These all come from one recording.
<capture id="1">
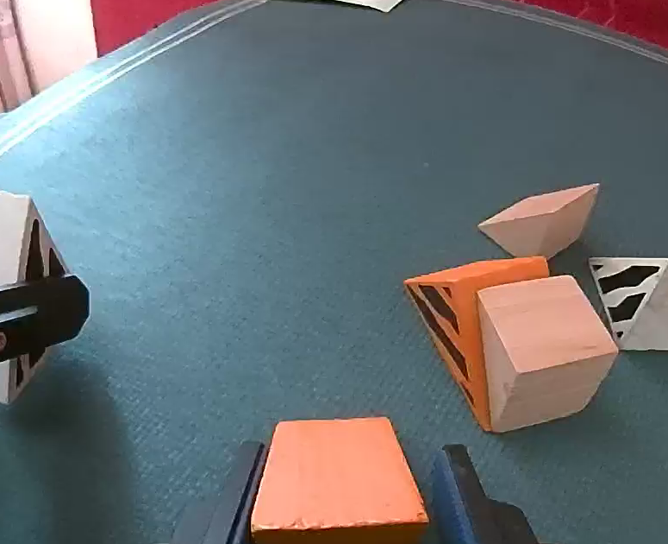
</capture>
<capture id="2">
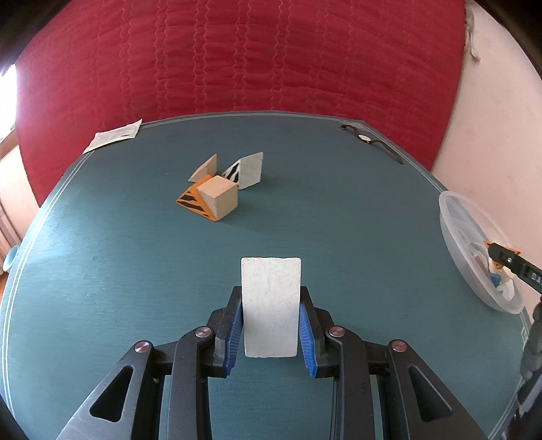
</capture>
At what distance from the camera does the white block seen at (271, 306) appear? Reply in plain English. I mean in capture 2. The depth is 10.2 cm.
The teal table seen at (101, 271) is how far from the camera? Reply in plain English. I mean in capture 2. Its depth is about 14.3 cm.
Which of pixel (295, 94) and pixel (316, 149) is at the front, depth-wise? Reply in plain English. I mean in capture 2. That's pixel (316, 149).
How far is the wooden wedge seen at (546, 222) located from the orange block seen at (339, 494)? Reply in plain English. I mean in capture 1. Approximately 11.0 cm.
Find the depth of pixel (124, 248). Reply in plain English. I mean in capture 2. 16.2 cm from the camera.
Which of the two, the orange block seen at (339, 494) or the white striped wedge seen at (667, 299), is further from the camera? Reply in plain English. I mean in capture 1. The white striped wedge.
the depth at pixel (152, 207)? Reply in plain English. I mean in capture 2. I'd estimate 20.2 cm.
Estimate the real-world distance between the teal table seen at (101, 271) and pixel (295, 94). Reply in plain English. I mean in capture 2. About 57.1 cm apart.
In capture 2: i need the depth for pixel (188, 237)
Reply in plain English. 17.9 cm.
